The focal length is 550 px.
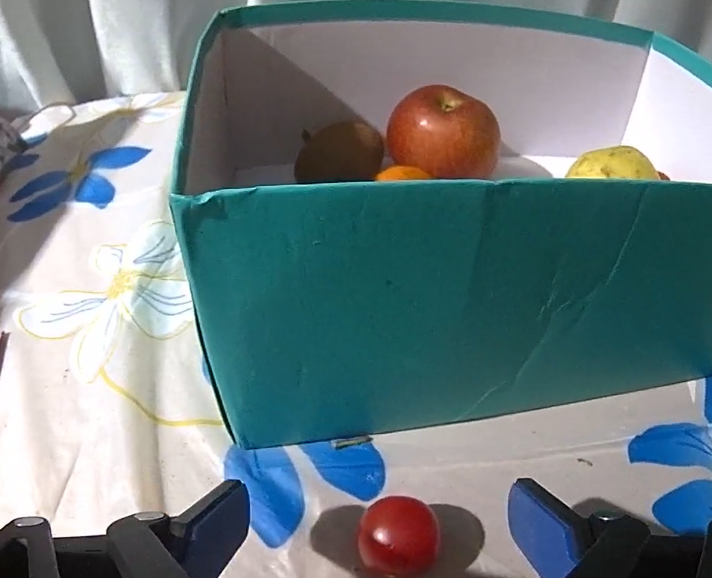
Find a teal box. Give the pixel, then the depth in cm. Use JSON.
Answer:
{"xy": [486, 297], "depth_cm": 15.8}

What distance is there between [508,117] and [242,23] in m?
0.180

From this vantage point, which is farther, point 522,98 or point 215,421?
point 522,98

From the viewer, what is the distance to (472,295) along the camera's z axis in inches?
6.19

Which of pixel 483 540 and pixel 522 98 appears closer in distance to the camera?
pixel 483 540

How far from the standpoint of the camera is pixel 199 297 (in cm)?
14.4

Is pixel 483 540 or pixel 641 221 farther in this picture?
pixel 483 540

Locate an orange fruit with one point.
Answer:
(403,173)

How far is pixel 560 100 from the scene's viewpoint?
1.110ft

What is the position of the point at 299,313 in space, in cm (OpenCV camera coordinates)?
(-1.6, 0.7, 15.2)

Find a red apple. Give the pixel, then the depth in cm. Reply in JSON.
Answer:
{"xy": [443, 131], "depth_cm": 28.3}

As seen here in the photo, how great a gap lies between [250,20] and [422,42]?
101mm

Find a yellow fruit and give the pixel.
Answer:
(612, 164)

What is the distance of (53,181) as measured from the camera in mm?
346

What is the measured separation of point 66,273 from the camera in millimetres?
271

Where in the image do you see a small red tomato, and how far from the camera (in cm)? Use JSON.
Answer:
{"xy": [399, 537], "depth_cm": 15.3}

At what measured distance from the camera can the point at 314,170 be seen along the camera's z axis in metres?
0.292

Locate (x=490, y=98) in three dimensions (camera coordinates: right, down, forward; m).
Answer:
(0.085, -0.125, 0.334)

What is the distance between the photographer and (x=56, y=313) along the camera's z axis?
0.247 m

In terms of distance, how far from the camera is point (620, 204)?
5.55 inches

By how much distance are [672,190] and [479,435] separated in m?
0.116

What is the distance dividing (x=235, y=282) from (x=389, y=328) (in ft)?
0.156

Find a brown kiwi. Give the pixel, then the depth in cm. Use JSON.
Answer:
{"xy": [339, 150], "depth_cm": 29.7}
